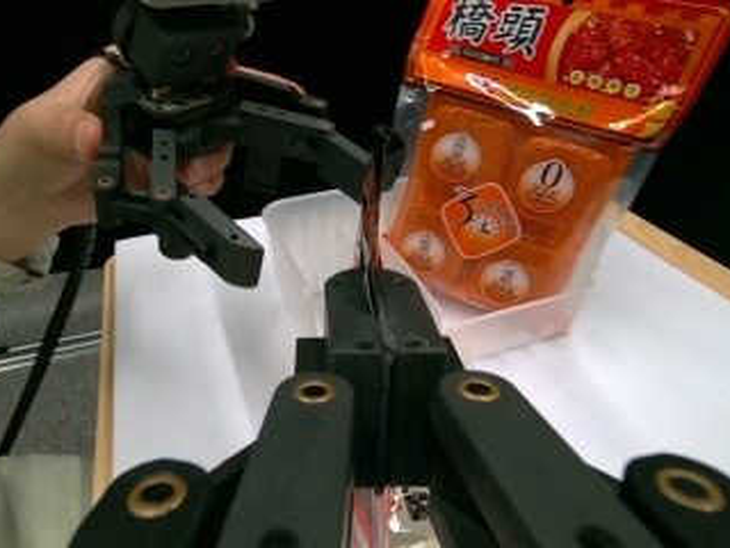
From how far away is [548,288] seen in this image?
0.392 m

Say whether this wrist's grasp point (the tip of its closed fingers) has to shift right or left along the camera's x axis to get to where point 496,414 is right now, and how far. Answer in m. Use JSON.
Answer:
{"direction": "right", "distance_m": 0.018}

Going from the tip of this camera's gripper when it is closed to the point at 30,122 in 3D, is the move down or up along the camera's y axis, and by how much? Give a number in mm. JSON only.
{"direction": "up", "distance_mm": 81}

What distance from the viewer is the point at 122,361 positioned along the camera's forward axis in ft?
1.203

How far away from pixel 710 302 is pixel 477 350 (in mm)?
230

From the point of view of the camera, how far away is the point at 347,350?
0.079m

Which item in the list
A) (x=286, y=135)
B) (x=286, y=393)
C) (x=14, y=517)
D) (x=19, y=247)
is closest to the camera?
(x=286, y=393)

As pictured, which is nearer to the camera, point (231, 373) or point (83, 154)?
point (83, 154)

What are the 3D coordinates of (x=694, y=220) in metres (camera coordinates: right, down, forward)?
(0.966, -0.157, 1.533)

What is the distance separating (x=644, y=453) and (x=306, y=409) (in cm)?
33.6

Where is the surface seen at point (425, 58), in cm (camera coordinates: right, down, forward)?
(4.4, -15.8, 36.7)

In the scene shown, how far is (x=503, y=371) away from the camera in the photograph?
0.375m

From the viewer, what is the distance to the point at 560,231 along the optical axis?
1.221 ft

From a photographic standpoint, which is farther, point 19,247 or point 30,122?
point 19,247

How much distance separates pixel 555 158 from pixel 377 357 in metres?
0.316

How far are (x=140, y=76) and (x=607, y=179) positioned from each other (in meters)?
0.299

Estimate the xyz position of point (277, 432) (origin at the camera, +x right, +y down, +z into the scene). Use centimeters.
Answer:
(-1.1, 2.0, 6.1)

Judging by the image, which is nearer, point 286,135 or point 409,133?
point 286,135

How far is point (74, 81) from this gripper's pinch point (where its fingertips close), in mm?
214

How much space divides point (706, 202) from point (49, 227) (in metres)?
1.692

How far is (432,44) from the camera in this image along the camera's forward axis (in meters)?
0.364

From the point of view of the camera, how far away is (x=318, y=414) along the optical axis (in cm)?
6.5

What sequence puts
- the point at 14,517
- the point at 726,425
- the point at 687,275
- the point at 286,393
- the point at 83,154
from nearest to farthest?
the point at 286,393 → the point at 83,154 → the point at 14,517 → the point at 726,425 → the point at 687,275

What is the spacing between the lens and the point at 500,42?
0.350 m

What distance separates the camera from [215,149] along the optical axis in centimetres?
25.1

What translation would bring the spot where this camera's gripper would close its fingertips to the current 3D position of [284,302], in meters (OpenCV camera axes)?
(-0.071, 0.016, 0.316)

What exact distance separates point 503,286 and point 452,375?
333mm
